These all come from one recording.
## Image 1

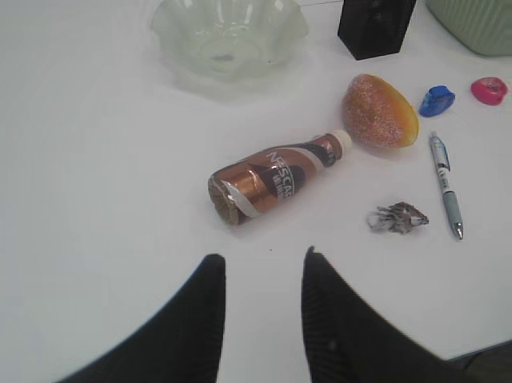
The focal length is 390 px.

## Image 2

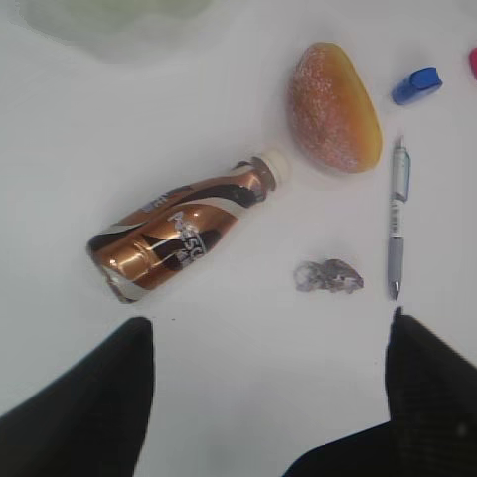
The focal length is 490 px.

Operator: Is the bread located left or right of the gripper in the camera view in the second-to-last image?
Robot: Right
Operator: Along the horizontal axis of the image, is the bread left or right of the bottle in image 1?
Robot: Right
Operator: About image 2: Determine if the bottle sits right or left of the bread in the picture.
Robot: Left
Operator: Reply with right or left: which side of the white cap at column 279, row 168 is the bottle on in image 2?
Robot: Left
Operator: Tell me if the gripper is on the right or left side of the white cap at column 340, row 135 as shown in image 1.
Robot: Left
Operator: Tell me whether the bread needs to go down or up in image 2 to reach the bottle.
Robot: Down
